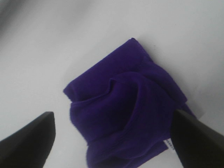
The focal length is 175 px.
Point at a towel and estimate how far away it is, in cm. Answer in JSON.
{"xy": [126, 116], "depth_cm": 19.9}
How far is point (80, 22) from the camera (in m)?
0.248
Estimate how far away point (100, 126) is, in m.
0.201
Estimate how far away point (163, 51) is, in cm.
22.1
